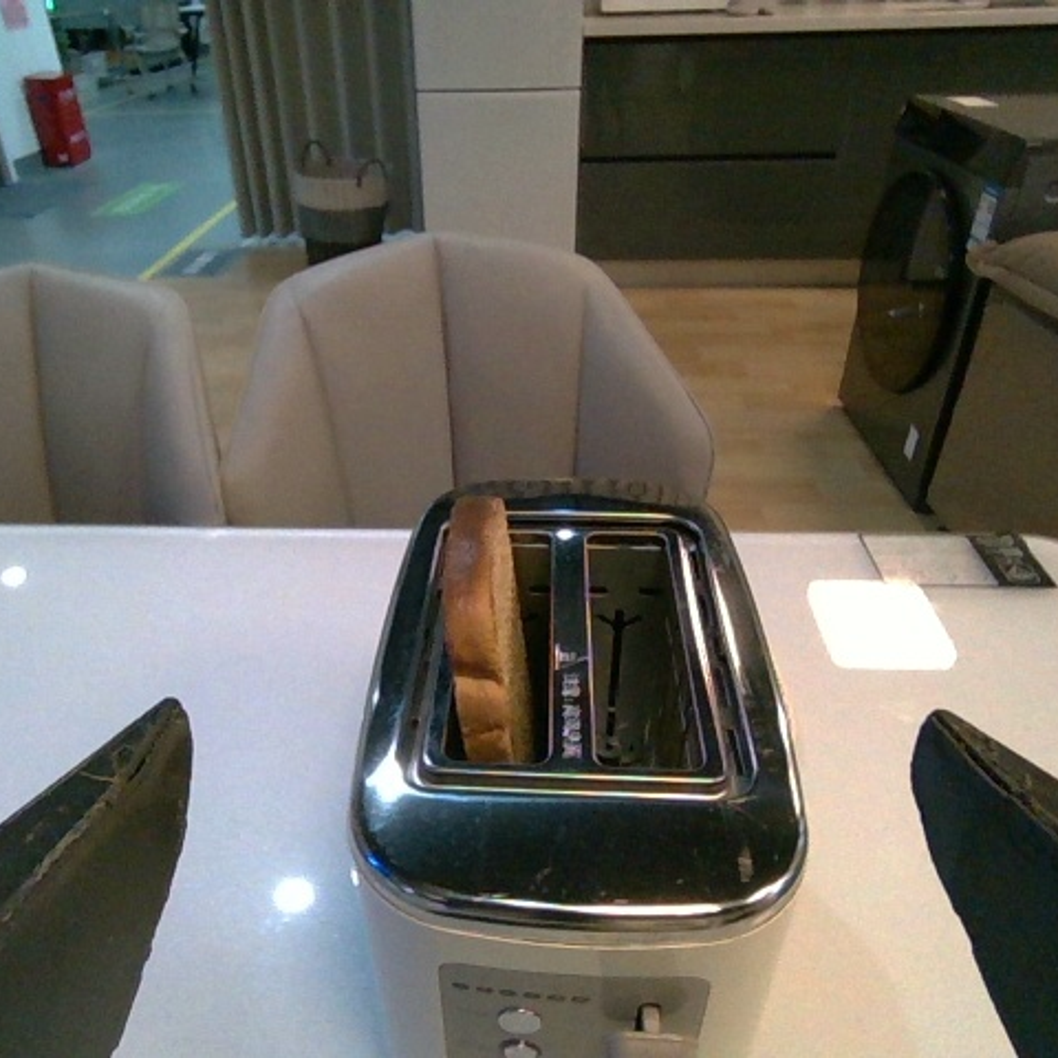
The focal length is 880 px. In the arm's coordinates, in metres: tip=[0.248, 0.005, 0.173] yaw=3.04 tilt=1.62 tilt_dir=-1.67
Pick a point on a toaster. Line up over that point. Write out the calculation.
Toaster: at (576, 895)
Spot straight below the gripper: below the image
Gap right in the image ≈ 0.017 m
Gap up in the image ≈ 0.103 m
Image right, in the arm's axes = (cos(yaw), sin(yaw)) = (cos(3.04), sin(3.04)) = (-0.995, 0.101)
Image up, in the arm's axes = (-sin(yaw), cos(yaw)) = (-0.101, -0.995)
Move = gap right · image right + gap up · image up = 0.017 · (-0.995, 0.101) + 0.103 · (-0.101, -0.995) = (-0.027, -0.101) m
Target = tip + move = (0.248, 0.005) + (-0.027, -0.101) = (0.221, -0.096) m
Distance to move = √((-0.027)² + (-0.101)²) = 0.105 m
Lined up before the move (within 0.02 m)? 0.105 ≥ 0.02, so no
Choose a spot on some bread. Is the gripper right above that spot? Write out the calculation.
Bread: at (483, 631)
Spot straight below the gripper: below the image
Gap right in the image ≈ -0.009 m
Gap up in the image ≈ 0.181 m
Image right, in the arm's axes = (cos(yaw), sin(yaw)) = (cos(3.04), sin(3.04)) = (-0.995, 0.101)
Image up, in the arm's axes = (-sin(yaw), cos(yaw)) = (-0.101, -0.995)
Move = gap right · image right + gap up · image up = -0.009 · (-0.995, 0.101) + 0.181 · (-0.101, -0.995) = (-0.009, -0.181) m
Target = tip + move = (0.248, 0.005) + (-0.009, -0.181) = (0.239, -0.176) m
Distance to move = √((-0.009)² + (-0.181)²) = 0.181 m
Lined up (within 0.02 m)? 0.181 ≥ 0.02, so no
